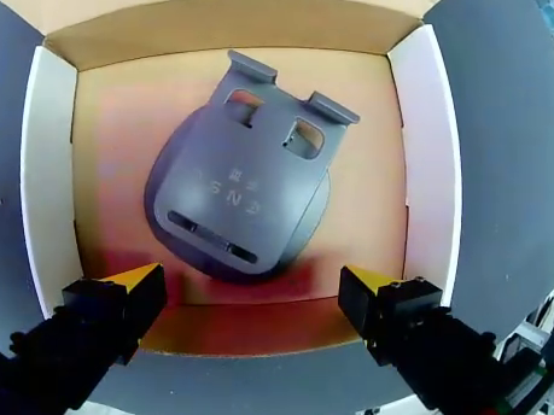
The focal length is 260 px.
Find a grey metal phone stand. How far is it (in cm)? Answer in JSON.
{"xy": [240, 190], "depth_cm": 10.0}
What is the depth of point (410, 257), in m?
0.113
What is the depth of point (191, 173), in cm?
10.0
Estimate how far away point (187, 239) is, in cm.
10.2
